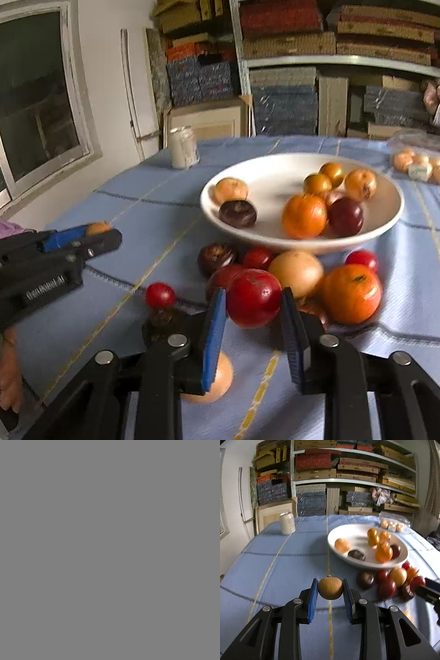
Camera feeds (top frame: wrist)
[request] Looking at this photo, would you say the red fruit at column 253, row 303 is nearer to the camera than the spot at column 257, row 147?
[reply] yes
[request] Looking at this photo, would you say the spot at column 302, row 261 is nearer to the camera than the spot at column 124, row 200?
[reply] yes
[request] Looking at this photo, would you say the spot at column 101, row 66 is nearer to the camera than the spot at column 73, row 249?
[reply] no
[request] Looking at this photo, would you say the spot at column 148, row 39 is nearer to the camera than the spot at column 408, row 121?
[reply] no
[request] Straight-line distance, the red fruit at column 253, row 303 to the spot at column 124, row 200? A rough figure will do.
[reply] around 40cm
